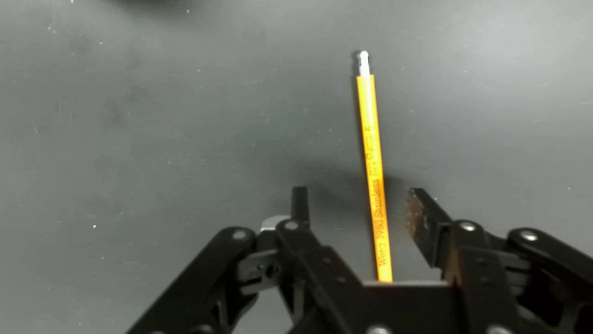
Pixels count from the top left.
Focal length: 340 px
Prompt: Give the pixel coordinates of the orange stick. Don't guess: give "skip" if it isn't shown.
Response: (376, 173)

